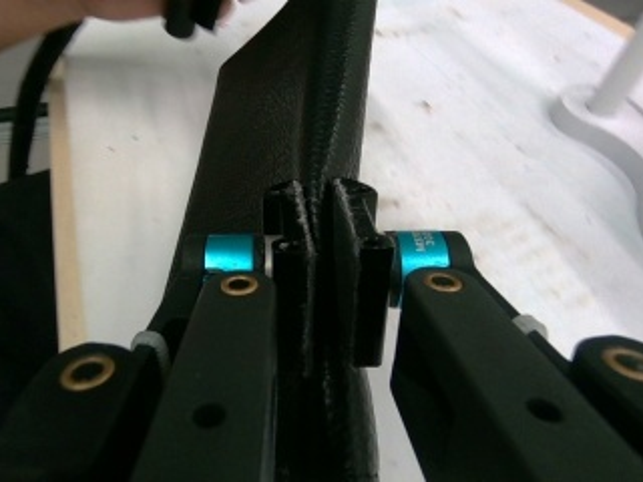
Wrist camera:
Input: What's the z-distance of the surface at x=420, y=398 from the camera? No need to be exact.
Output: about 3 in
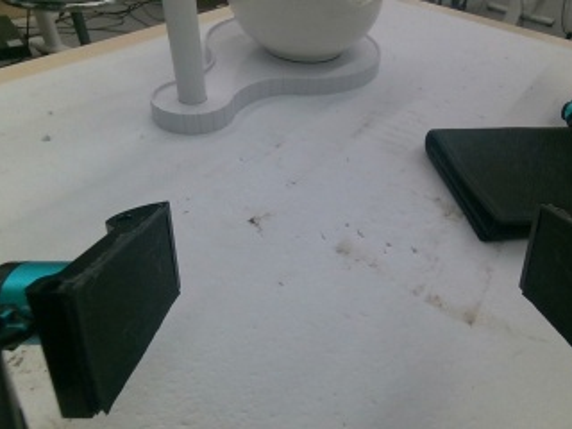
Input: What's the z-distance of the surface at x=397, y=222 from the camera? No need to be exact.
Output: about 9 in
